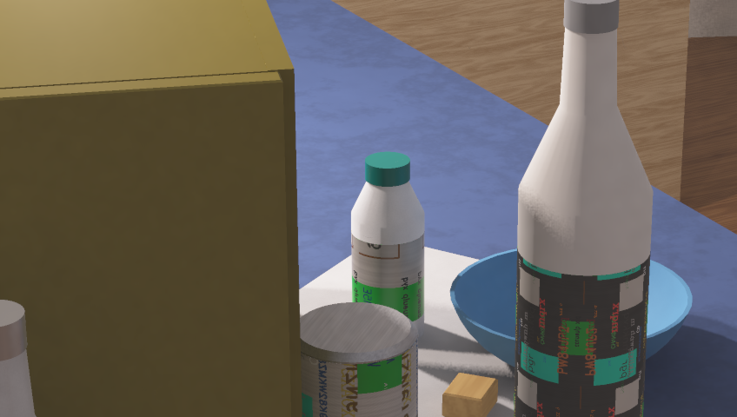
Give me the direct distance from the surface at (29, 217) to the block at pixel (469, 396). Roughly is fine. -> About 0.4 m apart.
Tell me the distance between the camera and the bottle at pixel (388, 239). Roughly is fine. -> The depth is 1.5 m.
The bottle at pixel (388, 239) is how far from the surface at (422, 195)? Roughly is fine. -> Roughly 0.3 m in a straight line.
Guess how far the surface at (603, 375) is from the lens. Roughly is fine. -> Maybe 1.3 m.
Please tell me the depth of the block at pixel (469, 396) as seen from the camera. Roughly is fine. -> Roughly 1.4 m.
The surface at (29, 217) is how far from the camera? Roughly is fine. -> Looks like 1.1 m.
